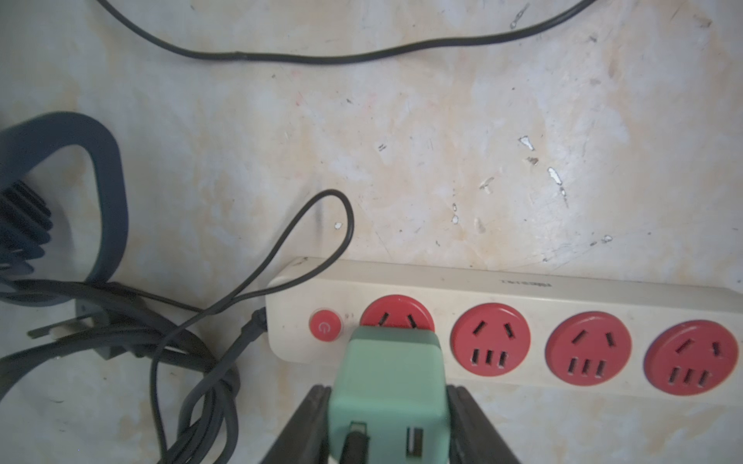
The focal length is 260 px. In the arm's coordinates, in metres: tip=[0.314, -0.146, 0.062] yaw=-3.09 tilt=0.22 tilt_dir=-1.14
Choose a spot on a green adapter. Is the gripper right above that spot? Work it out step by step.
Green adapter: pixel (387, 373)
Spot straight below the gripper: (379, 391)
Offset right in the picture ≈ 0.003 m
Offset up in the picture ≈ 0.011 m
Picture right, in the arm's axes = (cos(yaw), sin(yaw)) = (cos(-3.09), sin(-3.09)) = (-0.999, -0.052)
Picture up, in the arm's axes = (-sin(yaw), cos(yaw)) = (0.052, -0.999)
Move = offset right · picture right + offset up · picture up = 0.003 · (-0.999, -0.052) + 0.011 · (0.052, -0.999) = (-0.002, -0.011) m
Target = tip + move = (0.314, -0.146) + (-0.002, -0.011) = (0.312, -0.157) m
Distance to move = √((-0.002)² + (-0.011)²) = 0.011 m
Lined up (within 0.02 m)? 0.011 < 0.02, so yes
